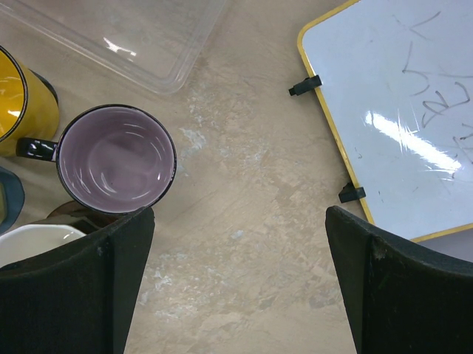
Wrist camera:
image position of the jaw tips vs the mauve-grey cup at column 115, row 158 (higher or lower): lower
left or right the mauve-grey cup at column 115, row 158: left
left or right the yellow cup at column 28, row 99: left
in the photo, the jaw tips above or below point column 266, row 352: above
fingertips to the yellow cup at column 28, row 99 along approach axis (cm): 10.2
